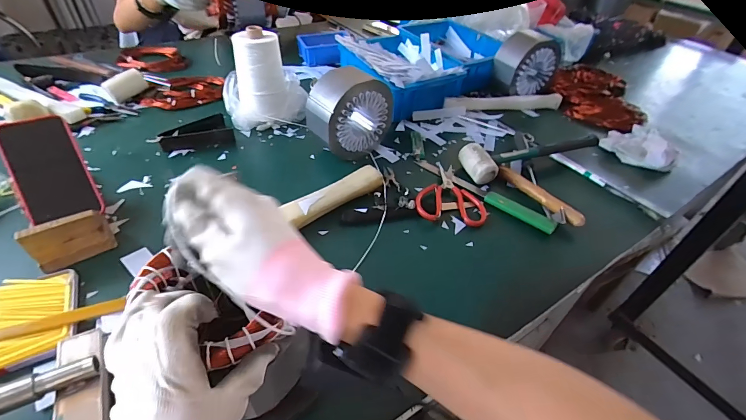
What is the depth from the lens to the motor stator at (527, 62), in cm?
85.3
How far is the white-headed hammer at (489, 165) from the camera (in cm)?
67.3
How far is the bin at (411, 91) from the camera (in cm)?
85.9
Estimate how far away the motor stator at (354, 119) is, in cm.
65.8
